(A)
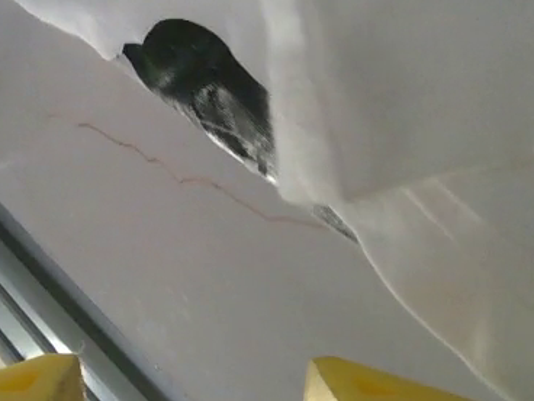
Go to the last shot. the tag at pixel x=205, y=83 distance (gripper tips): 73 mm
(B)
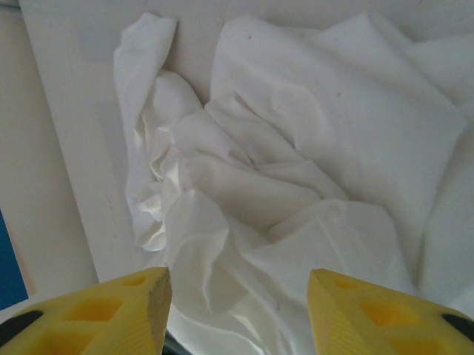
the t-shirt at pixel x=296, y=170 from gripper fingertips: 94 mm
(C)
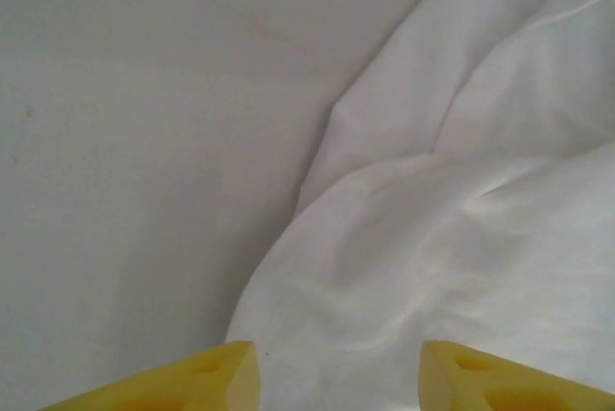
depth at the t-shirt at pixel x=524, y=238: 195 mm
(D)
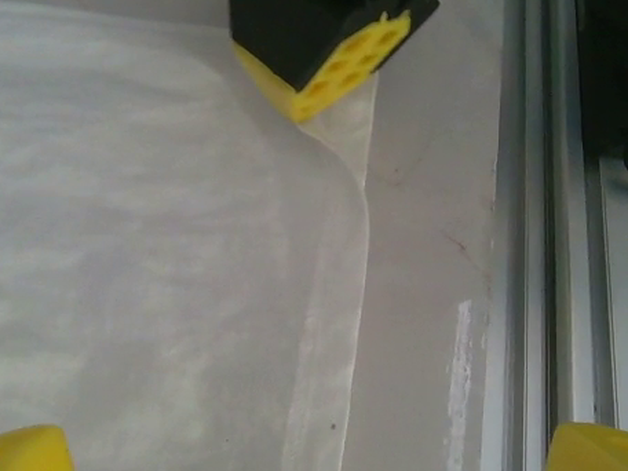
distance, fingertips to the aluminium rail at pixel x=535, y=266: 172 mm
